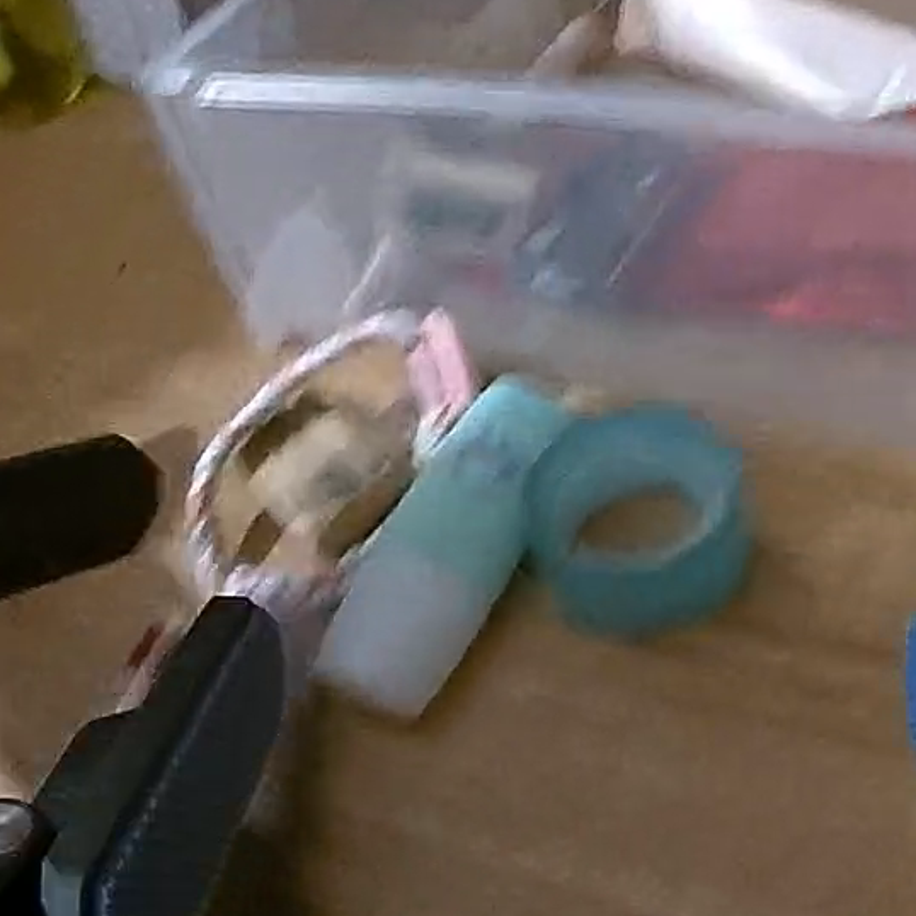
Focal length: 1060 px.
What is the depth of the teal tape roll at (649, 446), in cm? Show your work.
Real size: about 4.1 cm
Edges: (625, 410), (651, 633)
Size in pixels = sqrt((651 - 625)^2 + (633 - 410)^2) = 225 px
Distance from the camera = focal length * real size / size in pixels = 1060 * 4.1 / 225 = 19.3 cm
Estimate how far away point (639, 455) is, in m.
0.189
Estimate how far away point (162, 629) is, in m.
0.189
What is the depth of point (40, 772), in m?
0.168
